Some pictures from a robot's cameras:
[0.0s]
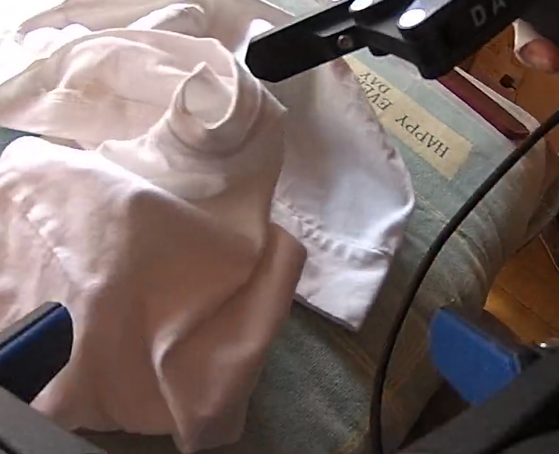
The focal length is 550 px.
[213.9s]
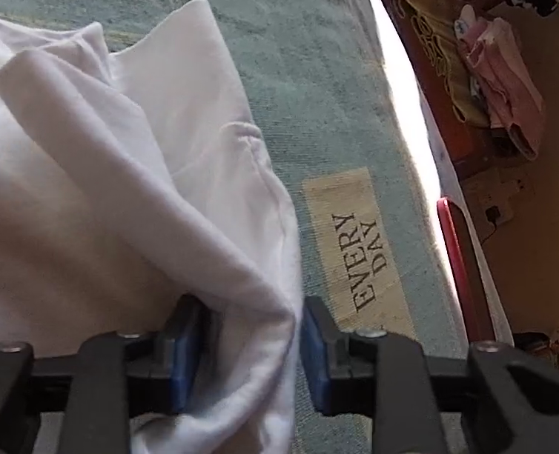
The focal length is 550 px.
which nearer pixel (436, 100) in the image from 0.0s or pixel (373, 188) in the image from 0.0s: Pixel (373, 188) in the image from 0.0s.
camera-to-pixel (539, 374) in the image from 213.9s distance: 8.3 centimeters.
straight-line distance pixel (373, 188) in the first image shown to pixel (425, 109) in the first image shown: 22.8 centimeters.
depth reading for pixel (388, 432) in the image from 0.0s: 27.3 centimeters.
